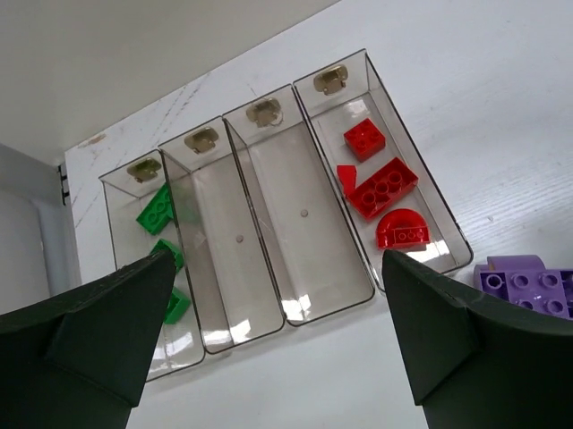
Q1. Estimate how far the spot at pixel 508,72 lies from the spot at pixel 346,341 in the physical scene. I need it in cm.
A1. ~32.2 centimetres

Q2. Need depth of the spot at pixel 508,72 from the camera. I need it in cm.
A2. ~36.0 centimetres

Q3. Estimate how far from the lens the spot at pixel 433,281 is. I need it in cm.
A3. ~10.3 centimetres

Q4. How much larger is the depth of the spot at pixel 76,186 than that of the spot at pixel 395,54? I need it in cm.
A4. ~8.3 centimetres

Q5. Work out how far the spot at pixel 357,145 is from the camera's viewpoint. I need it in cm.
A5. ~36.0 centimetres

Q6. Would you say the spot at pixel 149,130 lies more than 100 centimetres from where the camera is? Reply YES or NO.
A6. NO

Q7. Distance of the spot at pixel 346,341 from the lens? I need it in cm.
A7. ~33.1 centimetres

